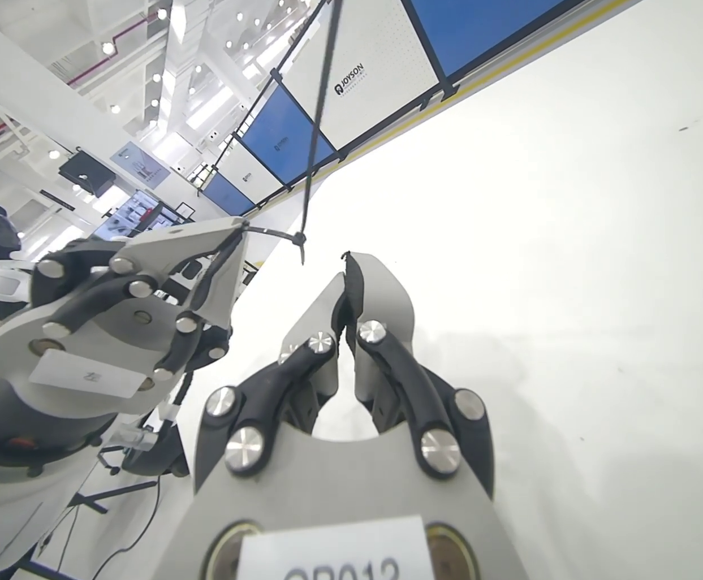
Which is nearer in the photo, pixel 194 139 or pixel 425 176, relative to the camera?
pixel 425 176

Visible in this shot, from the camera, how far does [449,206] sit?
0.809 feet

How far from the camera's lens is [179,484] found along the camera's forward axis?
1471mm

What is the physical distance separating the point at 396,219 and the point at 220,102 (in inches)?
230.70

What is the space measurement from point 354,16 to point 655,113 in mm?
2366

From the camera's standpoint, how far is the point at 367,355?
0.084m

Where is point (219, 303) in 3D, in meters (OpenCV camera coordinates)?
(-0.059, 0.006, 0.117)

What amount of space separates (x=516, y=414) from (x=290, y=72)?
280.9cm

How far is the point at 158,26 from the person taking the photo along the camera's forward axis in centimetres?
339.1

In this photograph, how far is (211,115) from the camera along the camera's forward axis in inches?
177.00

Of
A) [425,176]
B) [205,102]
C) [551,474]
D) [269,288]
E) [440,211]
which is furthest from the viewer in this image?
[205,102]

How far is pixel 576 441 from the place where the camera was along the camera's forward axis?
108 millimetres

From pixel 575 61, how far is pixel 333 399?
1.348 feet

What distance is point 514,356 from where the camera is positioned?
0.140 m

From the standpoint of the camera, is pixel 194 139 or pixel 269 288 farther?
pixel 194 139

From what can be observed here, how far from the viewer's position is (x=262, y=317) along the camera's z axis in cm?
40.2

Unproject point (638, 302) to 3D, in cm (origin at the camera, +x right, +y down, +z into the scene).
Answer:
(13.8, 0.6, 11.4)

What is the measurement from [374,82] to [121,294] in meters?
2.555

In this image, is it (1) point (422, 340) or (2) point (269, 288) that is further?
(2) point (269, 288)

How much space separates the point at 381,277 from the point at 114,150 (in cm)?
415.3

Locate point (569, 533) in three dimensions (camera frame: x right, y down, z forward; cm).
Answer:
(8.3, 9.1, 9.7)

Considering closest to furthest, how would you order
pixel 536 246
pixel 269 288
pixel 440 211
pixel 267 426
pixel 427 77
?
pixel 267 426 → pixel 536 246 → pixel 440 211 → pixel 269 288 → pixel 427 77

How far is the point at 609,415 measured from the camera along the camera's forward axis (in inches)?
4.12
